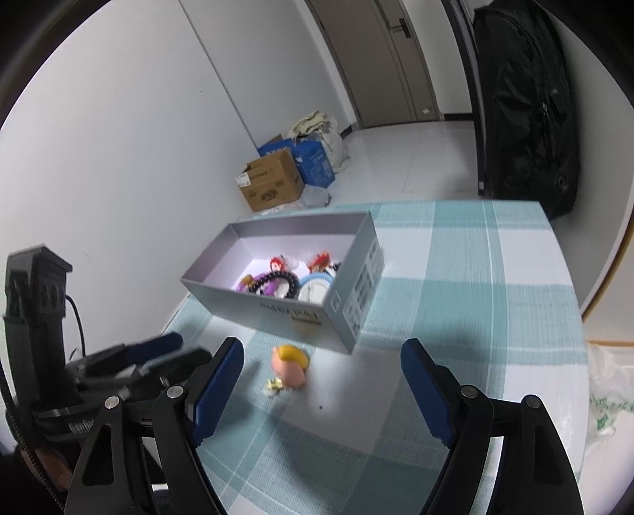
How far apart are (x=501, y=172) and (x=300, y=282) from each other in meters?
0.406

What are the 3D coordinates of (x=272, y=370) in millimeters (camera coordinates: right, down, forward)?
(-42, 78, 188)

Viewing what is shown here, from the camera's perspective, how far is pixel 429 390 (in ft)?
0.249

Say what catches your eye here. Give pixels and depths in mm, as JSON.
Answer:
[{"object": "grey cardboard box", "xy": [253, 298], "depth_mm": 165}, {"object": "pink-and-yellow plastic charm", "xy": [291, 364], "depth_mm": 165}]

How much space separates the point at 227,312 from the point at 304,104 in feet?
6.084

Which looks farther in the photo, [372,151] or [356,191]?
[372,151]

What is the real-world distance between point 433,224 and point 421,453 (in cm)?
21.7

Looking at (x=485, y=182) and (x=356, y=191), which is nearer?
(x=485, y=182)

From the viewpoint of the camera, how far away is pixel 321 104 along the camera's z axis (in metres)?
1.708

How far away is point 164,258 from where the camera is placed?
2.829ft

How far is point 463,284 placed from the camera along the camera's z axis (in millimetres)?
177

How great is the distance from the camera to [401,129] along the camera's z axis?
5.991 ft

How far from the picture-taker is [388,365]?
15.8cm

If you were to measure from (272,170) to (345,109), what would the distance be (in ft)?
5.407

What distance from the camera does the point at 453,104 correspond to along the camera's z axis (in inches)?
61.90

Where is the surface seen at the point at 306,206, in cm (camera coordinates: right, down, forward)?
(-7.8, -31.7, 110.2)

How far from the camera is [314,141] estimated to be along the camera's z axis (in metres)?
1.246

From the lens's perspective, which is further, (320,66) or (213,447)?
(320,66)
